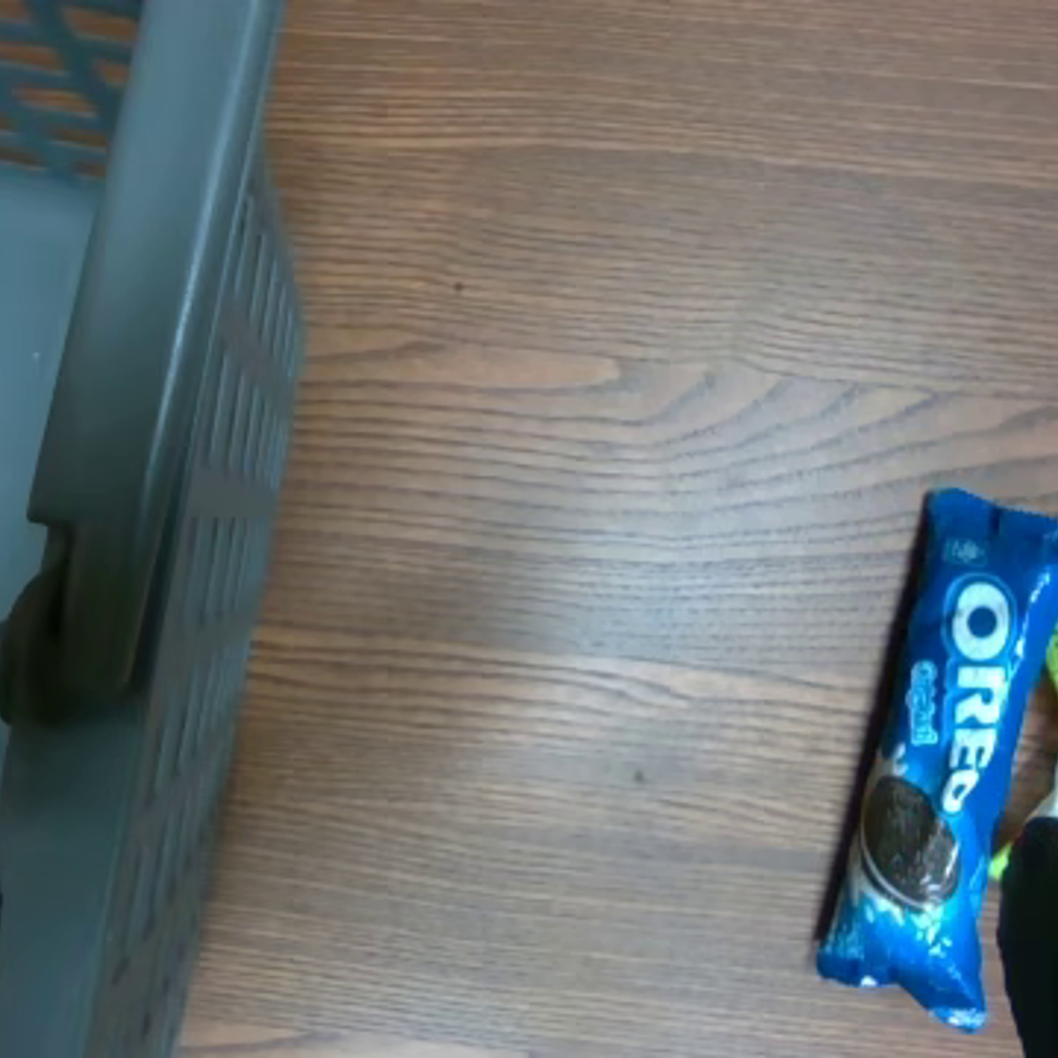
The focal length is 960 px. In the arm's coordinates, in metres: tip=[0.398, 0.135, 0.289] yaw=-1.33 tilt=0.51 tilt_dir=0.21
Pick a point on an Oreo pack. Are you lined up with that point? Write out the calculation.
Oreo pack: pixel (1006, 556)
Spot straight below the gripper: (469, 652)
Gap right in the picture ≈ 0.206 m
Gap up in the picture ≈ 0.041 m
Picture right, in the arm's axes = (cos(yaw), sin(yaw)) = (cos(-1.33), sin(-1.33)) = (0.238, -0.971)
Picture up, in the arm's axes = (-sin(yaw), cos(yaw)) = (0.971, 0.238)
Move = gap right × picture right + gap up × picture up = 0.206 × (0.238, -0.971) + 0.041 × (0.971, 0.238) = (0.089, -0.190) m
Goal = tip + move = (0.398, 0.135) + (0.089, -0.190) = (0.487, -0.055) m
Length of the move = √(0.089² + (-0.190)²) = 0.210 m
Lined up (within 0.02 m)? 0.210 ≥ 0.02, so no
